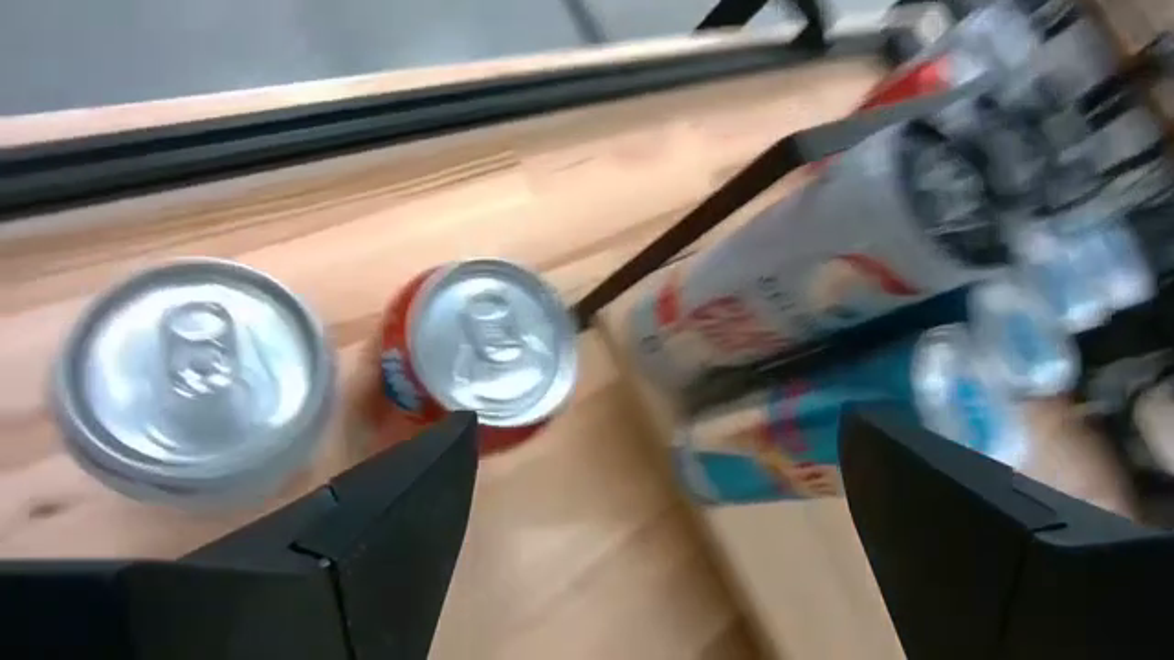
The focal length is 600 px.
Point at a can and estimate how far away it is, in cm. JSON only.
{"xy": [193, 373], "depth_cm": 14.2}
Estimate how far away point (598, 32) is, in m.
1.704
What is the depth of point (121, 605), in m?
0.036
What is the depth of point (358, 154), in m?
0.312
